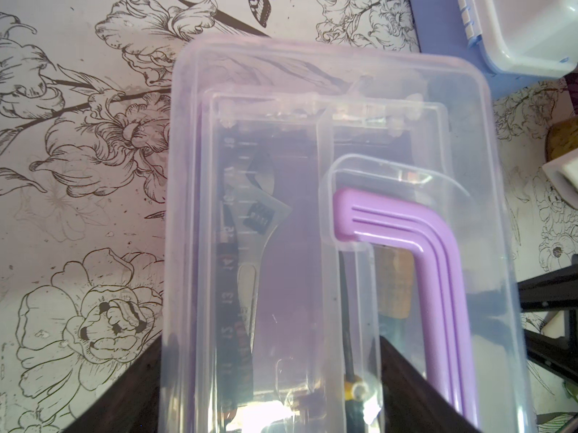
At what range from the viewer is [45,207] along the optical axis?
0.526ft

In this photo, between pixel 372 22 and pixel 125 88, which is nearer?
pixel 125 88

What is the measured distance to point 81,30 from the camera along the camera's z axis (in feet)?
0.591

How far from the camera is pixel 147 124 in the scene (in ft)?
0.631

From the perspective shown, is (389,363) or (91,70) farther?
(91,70)

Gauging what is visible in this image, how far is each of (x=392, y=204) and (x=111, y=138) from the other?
0.673 ft

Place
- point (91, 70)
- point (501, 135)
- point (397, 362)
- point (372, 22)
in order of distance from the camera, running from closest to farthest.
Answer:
point (397, 362), point (91, 70), point (372, 22), point (501, 135)

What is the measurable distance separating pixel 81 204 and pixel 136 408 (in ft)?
0.525

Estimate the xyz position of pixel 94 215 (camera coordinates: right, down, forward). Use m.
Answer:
(-0.145, -0.001, 0.171)

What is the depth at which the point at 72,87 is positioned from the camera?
17.4 centimetres

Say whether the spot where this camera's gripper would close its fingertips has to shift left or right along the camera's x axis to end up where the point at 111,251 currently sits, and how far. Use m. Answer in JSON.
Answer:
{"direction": "left", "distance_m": 0.126}

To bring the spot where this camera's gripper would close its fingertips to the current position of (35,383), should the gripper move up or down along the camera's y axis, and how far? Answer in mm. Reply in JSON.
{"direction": "down", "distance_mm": 54}

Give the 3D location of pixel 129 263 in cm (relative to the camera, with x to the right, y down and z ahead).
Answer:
(-12.1, 3.3, 17.7)

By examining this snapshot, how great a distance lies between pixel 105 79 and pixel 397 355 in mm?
254

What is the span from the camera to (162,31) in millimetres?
205

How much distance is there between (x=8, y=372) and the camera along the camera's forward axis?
0.144 meters

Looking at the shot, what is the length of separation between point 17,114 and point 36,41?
2.22 inches

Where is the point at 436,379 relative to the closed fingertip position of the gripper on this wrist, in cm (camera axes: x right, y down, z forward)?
(6.2, 0.8, 0.0)

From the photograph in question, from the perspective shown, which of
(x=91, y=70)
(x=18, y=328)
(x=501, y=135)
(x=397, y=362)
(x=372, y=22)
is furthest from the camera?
(x=501, y=135)

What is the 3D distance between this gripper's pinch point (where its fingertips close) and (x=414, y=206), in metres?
0.077

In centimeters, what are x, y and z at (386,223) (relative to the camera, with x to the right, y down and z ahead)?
(3.7, 0.2, 9.6)

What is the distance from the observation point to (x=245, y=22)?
237 mm

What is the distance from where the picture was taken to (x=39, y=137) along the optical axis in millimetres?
163

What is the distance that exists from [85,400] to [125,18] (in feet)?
0.910

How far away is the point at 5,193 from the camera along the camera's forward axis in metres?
0.152

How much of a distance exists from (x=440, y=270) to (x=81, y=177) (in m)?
0.230

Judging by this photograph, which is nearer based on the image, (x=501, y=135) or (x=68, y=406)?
(x=68, y=406)
